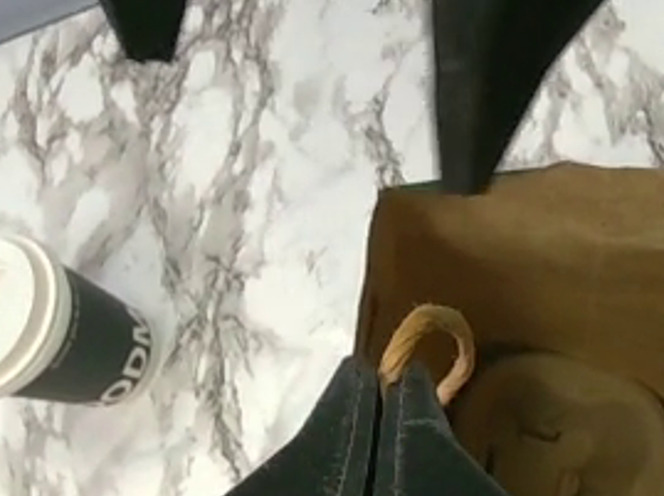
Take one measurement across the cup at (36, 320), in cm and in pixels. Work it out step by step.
Real span ≈ 8.3 cm
Edges: (32, 399), (40, 246)
Apparent span = √((40 - 32)² + (399 - 246)²) = 153 px
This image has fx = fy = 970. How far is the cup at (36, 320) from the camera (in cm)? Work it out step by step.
Distance from the camera = focal length × real span / apparent span = 970 × 8.3 / 153 = 52.6 cm
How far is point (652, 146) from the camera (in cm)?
51.8
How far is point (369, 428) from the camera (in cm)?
11.3
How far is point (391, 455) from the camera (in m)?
0.103
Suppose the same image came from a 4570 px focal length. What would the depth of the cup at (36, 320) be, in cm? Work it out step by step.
Distance from the camera = focal length × real span / apparent span = 4570 × 8.3 / 153 = 247.9 cm
